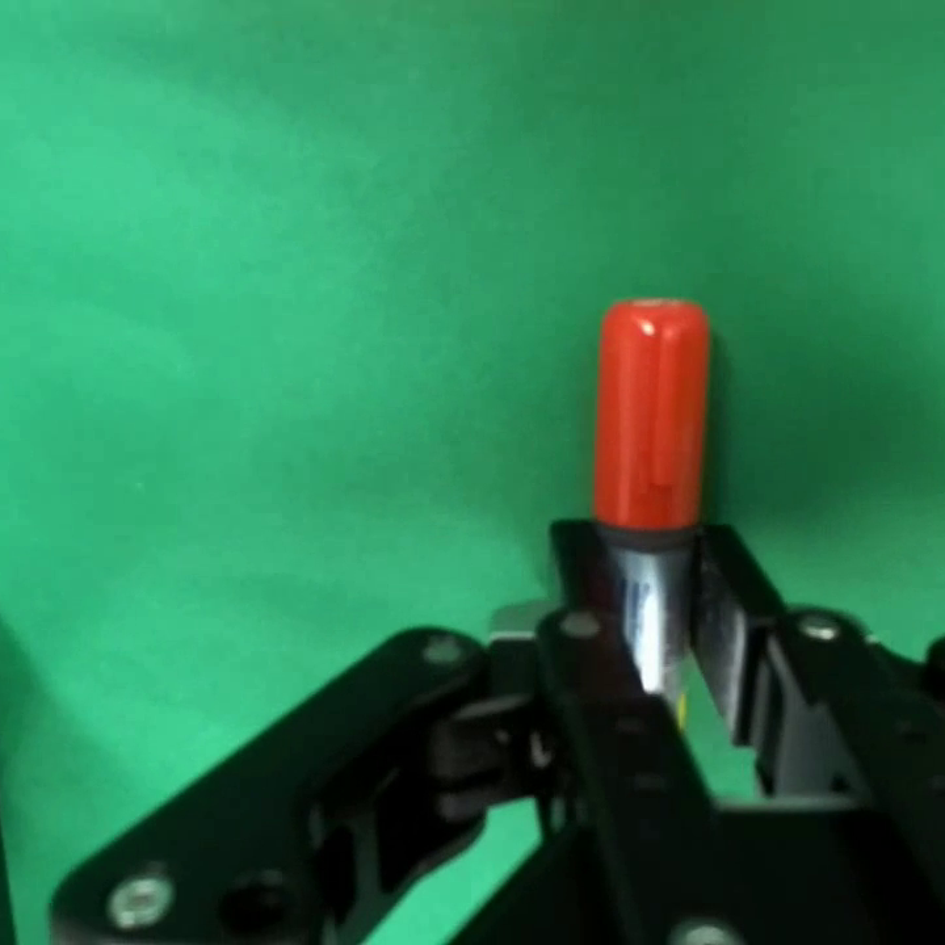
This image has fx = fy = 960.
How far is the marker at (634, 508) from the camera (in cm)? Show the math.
Physical size ≈ 1.7 cm
Endpoints: (594, 506), (697, 512)
Size in pixels = √((697 − 594)² + (512 − 506)²) = 103 px
Distance = focal length × physical size / size in pixels = 960 × 1.7 / 103 = 15.8 cm
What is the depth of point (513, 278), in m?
0.166
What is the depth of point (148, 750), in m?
0.198
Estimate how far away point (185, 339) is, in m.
0.174
